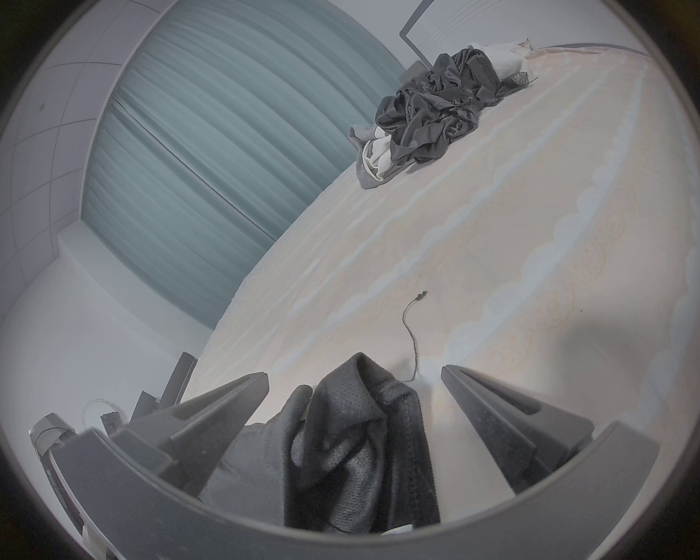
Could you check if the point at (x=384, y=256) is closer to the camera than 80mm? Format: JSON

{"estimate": false}

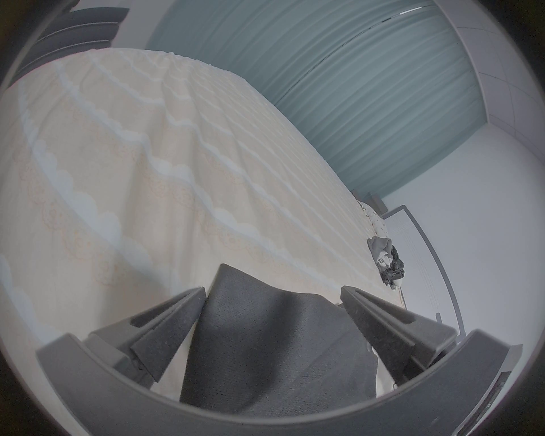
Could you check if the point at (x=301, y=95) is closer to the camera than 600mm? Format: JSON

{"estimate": false}

